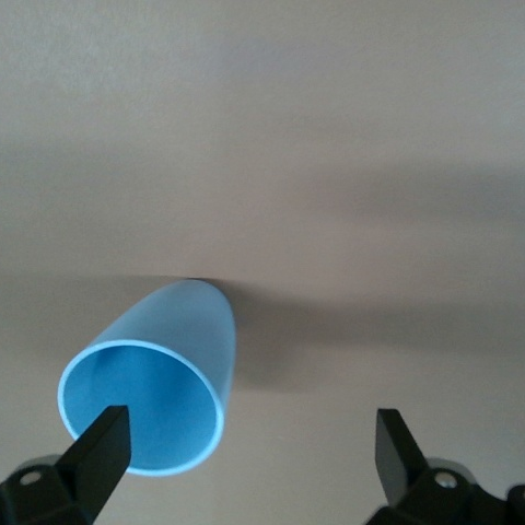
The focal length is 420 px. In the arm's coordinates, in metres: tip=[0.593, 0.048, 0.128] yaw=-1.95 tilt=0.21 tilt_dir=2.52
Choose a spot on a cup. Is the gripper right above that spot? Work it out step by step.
Cup: pixel (158, 376)
Where the gripper would land: (276, 291)
Gap right in the image ≈ -0.073 m
Gap up in the image ≈ -0.043 m
Image right, in the arm's axes = (cos(yaw), sin(yaw)) = (cos(-1.95), sin(-1.95)) = (-0.370, -0.929)
Image up, in the arm's axes = (-sin(yaw), cos(yaw)) = (0.929, -0.370)
Move = gap right · image right + gap up · image up = -0.073 · (-0.370, -0.929) + (-0.043) · (0.929, -0.370) = (-0.013, 0.084) m
Goal = tip + move = (0.593, 0.048) + (-0.013, 0.084) = (0.580, 0.132) m
Distance to move = √((-0.013)² + 0.084²) = 0.085 m
Lined up (within 0.02 m)? 0.085 ≥ 0.02, so no
